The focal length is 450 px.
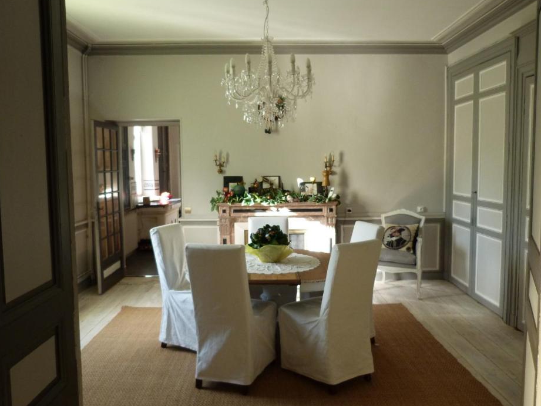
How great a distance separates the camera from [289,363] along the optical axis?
300cm

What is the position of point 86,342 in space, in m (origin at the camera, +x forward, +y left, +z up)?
(3.63, 1.47, -1.11)

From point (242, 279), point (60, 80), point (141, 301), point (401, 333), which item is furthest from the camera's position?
point (141, 301)

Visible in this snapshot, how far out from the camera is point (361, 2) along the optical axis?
12.6ft

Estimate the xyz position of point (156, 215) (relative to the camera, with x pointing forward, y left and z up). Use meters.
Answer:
(7.11, 1.79, -0.19)

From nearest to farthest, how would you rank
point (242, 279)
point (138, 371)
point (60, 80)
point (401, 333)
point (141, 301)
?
point (60, 80), point (242, 279), point (138, 371), point (401, 333), point (141, 301)

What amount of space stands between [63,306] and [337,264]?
156cm

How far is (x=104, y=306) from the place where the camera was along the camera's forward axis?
451cm

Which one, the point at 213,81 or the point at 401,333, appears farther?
the point at 213,81

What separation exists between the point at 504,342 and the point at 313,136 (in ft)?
9.54

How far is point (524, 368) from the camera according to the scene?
2.27m

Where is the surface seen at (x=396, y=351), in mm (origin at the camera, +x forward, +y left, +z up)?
(3414, -959, -1128)

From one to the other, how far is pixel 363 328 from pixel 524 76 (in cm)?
249

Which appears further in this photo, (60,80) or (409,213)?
(409,213)

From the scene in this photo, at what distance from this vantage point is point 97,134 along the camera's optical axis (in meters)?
4.82

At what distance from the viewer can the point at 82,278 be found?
196 inches

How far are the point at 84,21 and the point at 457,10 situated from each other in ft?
11.6

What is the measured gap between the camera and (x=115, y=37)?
4956 mm

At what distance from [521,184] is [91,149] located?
172 inches

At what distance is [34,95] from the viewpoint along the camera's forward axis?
1368 mm

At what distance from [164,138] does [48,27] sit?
24.1ft

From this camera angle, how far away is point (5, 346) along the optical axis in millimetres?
1213

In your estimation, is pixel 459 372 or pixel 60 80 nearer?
pixel 60 80
